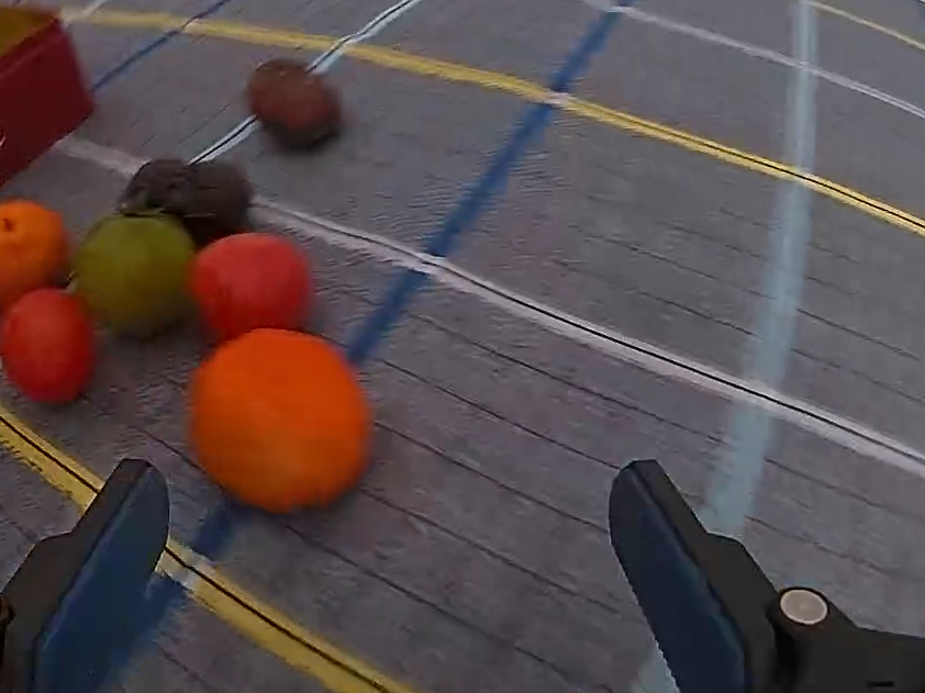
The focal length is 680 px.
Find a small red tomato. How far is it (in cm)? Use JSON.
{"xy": [248, 282], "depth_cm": 17.2}
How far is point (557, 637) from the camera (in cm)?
12.6
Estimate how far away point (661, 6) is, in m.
0.328
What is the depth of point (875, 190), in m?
0.216
